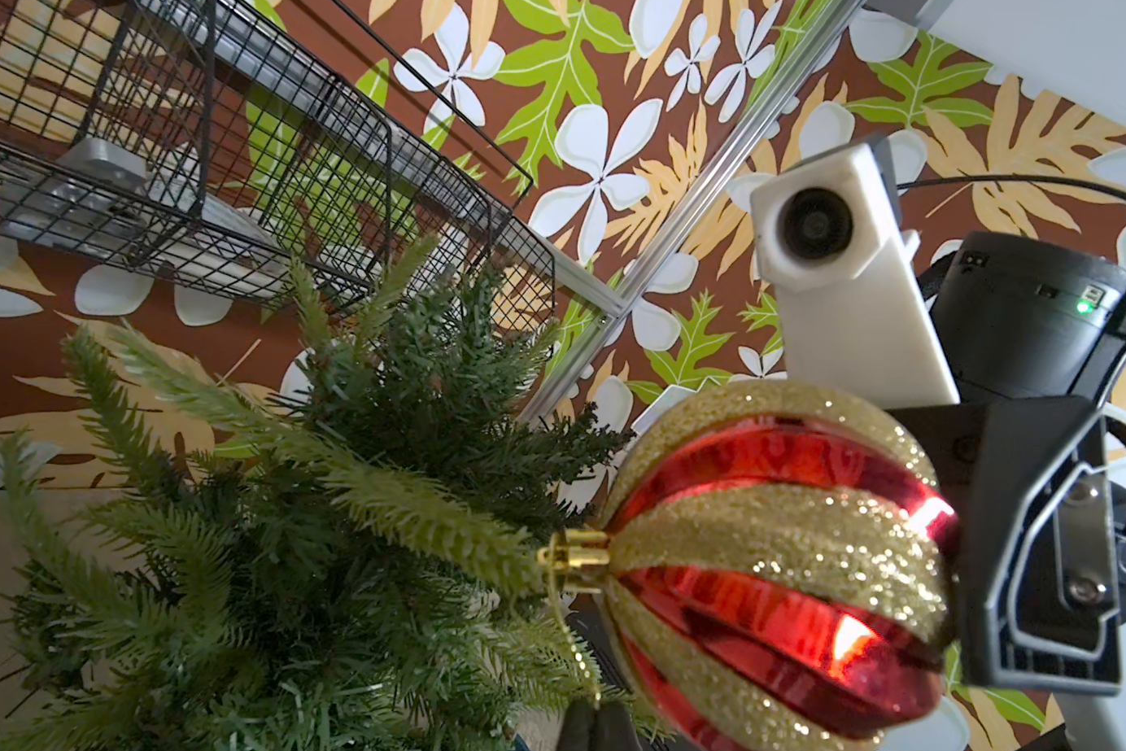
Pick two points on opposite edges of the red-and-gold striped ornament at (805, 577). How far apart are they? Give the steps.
Physical size ≈ 5.9 cm
Endpoints: (603, 569), (947, 584)
Size in the image = √((947 − 603)² + (584 − 569)²) = 344 px
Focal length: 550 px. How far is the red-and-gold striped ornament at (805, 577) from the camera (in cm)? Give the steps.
Distance from the camera = focal length × physical size ÷ size in the image = 550 × 5.9 ÷ 344 = 9.4 cm
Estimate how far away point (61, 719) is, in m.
0.180
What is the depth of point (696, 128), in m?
0.780
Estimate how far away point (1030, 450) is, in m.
0.118
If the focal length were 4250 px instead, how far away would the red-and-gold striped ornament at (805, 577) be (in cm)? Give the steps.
Distance from the camera = focal length × physical size ÷ size in the image = 4250 × 5.9 ÷ 344 = 72.9 cm
